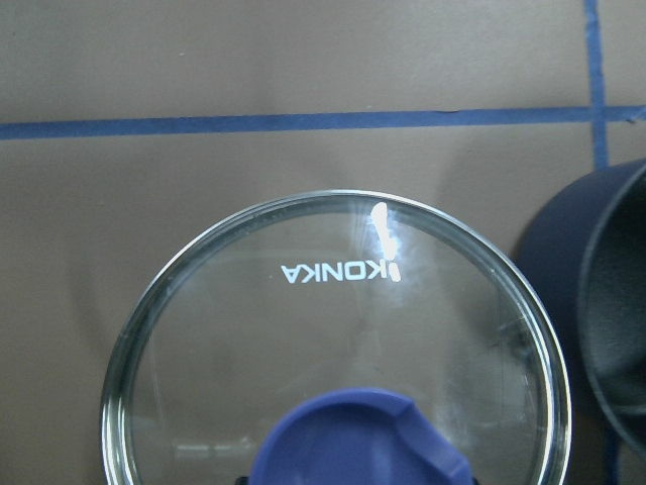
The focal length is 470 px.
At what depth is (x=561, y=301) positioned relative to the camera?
0.733 feet

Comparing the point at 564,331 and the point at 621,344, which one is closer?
the point at 564,331

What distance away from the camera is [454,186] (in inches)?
11.63

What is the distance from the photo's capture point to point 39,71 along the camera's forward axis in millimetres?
283

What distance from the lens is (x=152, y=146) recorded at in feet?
0.94

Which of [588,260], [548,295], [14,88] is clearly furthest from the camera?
[14,88]

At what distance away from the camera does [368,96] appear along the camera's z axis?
0.29 m

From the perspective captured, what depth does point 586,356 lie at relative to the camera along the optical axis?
0.20 metres

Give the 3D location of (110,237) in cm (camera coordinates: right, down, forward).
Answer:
(-12.9, -0.4, 28.5)

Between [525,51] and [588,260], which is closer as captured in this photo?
[588,260]

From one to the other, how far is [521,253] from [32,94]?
314 mm

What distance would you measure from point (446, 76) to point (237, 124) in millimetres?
134

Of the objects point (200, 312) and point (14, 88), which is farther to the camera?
point (14, 88)

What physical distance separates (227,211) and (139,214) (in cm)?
5.3

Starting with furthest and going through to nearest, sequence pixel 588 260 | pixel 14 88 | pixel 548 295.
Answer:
pixel 14 88, pixel 548 295, pixel 588 260

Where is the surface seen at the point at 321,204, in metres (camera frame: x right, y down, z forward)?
(-0.001, -0.019, 0.218)

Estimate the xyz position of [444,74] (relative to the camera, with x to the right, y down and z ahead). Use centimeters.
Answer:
(7.6, -10.7, 29.5)

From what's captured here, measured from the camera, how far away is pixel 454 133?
295mm

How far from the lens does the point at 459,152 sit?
0.969 feet

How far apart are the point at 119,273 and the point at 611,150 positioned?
318 millimetres

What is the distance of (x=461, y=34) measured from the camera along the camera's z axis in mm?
295

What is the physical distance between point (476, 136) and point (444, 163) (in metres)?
0.03

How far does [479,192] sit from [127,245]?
0.723ft
